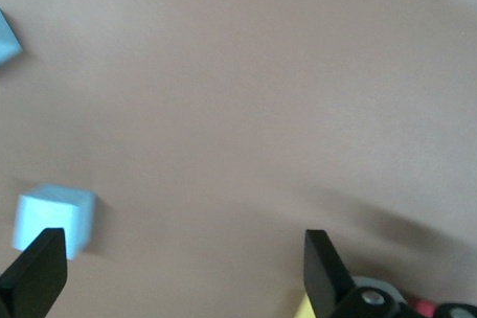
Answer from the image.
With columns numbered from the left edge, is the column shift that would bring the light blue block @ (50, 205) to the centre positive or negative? Positive
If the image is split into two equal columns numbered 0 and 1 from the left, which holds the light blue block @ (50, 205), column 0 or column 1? Column 0
